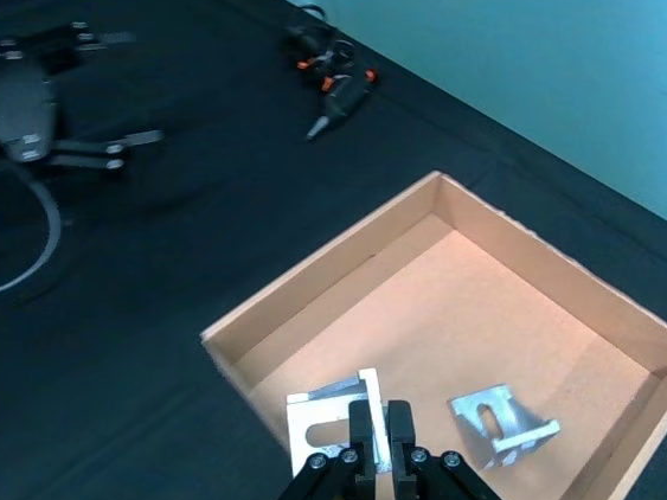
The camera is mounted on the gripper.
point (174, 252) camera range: 34.4 centimeters
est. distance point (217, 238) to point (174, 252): 3.2 centimeters
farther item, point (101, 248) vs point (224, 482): point (101, 248)
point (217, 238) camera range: 35.2 centimeters
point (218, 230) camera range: 35.8 centimeters
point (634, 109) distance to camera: 59.1 centimeters
